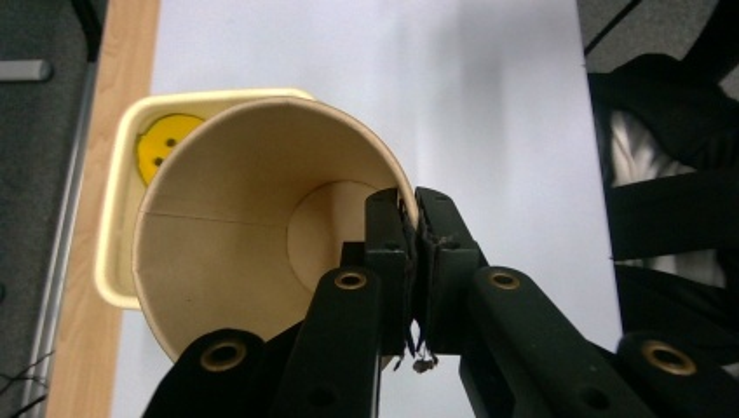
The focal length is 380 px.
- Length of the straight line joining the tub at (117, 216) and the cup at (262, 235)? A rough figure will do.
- 16 centimeters
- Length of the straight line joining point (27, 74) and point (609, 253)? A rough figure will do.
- 183 centimeters
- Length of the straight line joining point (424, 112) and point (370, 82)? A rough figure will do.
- 7 centimeters
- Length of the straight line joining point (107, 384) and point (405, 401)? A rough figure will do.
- 33 centimeters
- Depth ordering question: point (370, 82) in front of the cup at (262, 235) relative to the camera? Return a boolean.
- False
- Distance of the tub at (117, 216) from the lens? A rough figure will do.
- 27 centimeters
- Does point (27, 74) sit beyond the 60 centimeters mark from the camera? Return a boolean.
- True
